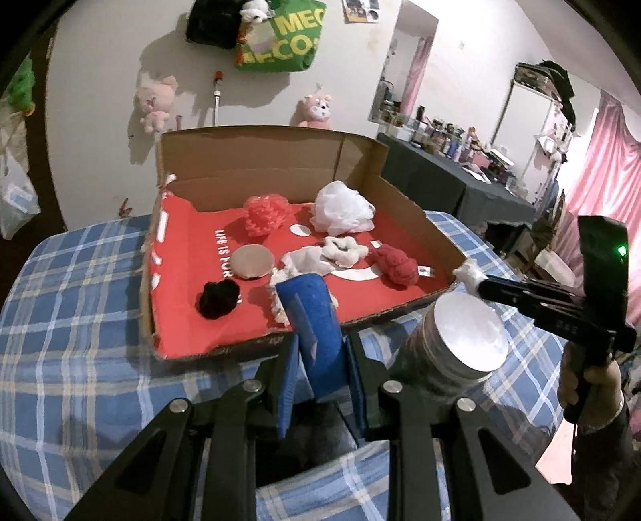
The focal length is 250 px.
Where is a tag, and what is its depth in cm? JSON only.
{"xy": [426, 271], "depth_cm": 32.1}
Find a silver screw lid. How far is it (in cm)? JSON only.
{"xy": [464, 340], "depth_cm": 11.2}
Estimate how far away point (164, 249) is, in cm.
23.6
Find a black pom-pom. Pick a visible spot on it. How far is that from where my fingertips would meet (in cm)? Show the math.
Where the fingertips would meet: at (320, 342), depth ≈ 13.1 cm
Black pom-pom: at (216, 298), depth ≈ 21.5 cm
Ahead = object depth - fingertip depth = 21.5 - 13.1 = 8.4 cm
Right of the fingertips ≈ -9.7 cm
Down from the fingertips ≈ -1.6 cm
Total distance = √(ahead² + right² + down²) = √(8.4² + (-9.7)² + (-1.6)²) = 12.9 cm
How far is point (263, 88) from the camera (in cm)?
85.9
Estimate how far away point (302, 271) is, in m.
0.29
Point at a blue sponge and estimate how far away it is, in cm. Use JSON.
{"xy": [314, 320], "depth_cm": 12.4}
